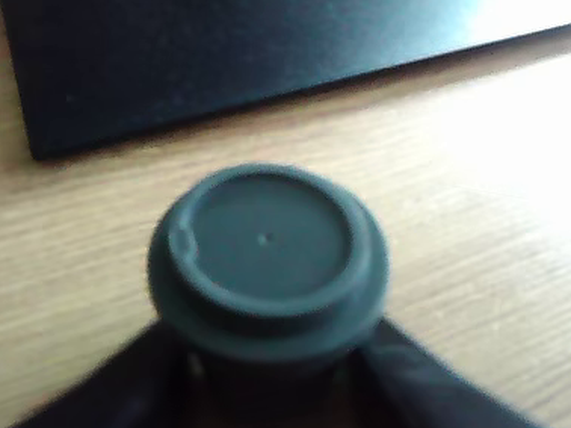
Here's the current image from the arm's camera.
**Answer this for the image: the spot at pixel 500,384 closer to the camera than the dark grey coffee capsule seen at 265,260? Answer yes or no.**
no

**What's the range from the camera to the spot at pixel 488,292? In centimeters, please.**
The depth is 14.7 centimeters.

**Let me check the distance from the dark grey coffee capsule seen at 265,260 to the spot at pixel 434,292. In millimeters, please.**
Estimated: 62 millimeters.

